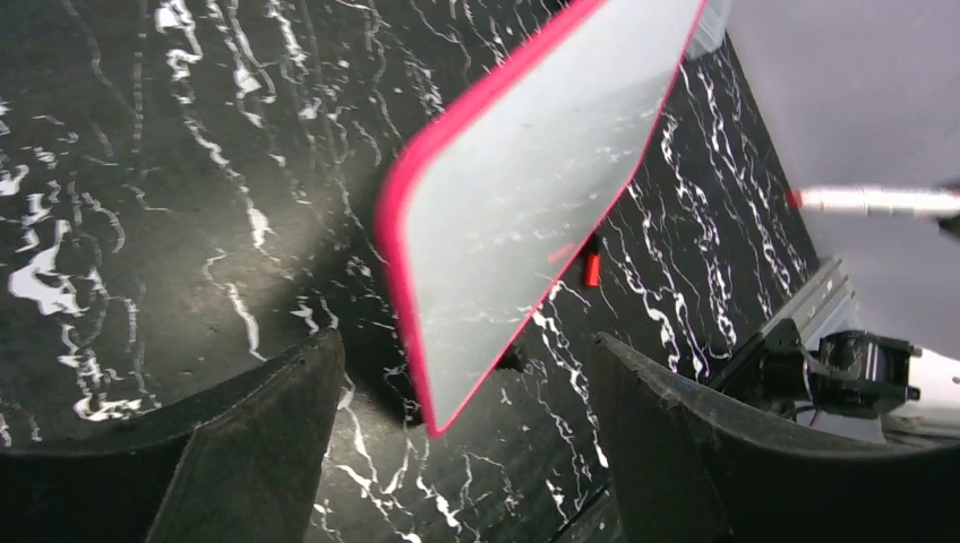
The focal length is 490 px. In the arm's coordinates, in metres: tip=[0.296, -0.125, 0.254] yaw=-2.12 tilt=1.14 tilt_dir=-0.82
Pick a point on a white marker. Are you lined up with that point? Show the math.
White marker: at (868, 200)
Spot straight below the gripper: (302, 353)
Error right in the picture: about 0.175 m
Error up in the picture: about 0.061 m
Picture right, in the arm's axes = (cos(yaw), sin(yaw)) = (cos(-2.12), sin(-2.12)) = (-0.522, -0.853)
Picture up, in the arm's axes = (-sin(yaw), cos(yaw)) = (0.853, -0.522)
Move = error right * picture right + error up * picture up = 0.175 * (-0.522, -0.853) + 0.061 * (0.853, -0.522) = (-0.039, -0.181) m
Goal = tip + move = (0.296, -0.125) + (-0.039, -0.181) = (0.257, -0.306) m
Length of the move = sqrt((-0.039)^2 + (-0.181)^2) = 0.185 m
Lined up (within 0.02 m)? 0.185 >= 0.02, so no
